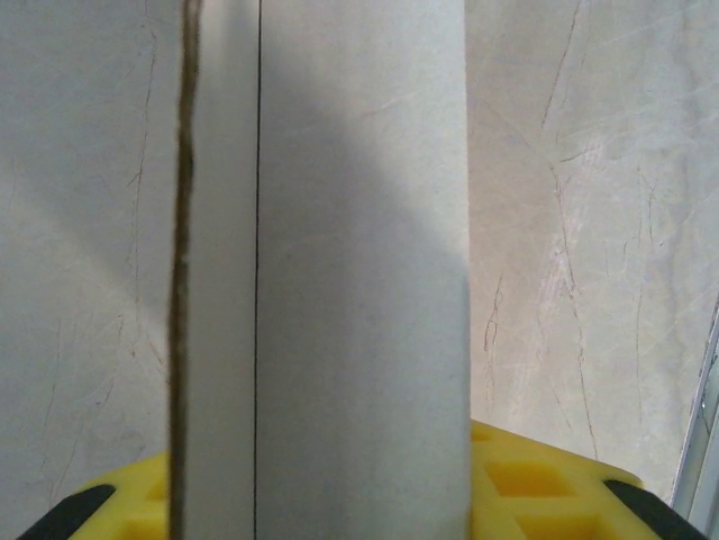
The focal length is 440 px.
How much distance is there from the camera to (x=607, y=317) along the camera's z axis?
18.6 cm

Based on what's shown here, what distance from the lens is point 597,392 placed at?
18.5 cm

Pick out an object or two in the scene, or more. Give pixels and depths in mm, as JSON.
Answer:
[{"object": "box panel", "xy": [360, 281], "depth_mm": 59}]

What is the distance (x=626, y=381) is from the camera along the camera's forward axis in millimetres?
185

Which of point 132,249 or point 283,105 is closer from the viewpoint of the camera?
point 283,105

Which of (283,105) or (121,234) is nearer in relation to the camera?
(283,105)

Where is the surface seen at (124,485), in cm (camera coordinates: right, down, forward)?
(-3.3, 3.1, 6.4)

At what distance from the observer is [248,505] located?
6.2 centimetres

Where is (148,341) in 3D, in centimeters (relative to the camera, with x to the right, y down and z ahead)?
(-8.5, 2.9, 18.4)

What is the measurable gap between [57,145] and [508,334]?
20.8 cm

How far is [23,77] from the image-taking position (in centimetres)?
18.9

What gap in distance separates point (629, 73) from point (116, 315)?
0.803 ft

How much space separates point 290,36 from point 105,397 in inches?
6.92

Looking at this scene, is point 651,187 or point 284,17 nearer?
point 284,17

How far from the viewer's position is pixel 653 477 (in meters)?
0.183

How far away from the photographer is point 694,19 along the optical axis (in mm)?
193

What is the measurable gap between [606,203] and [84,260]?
224 mm

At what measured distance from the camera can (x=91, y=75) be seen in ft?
0.620
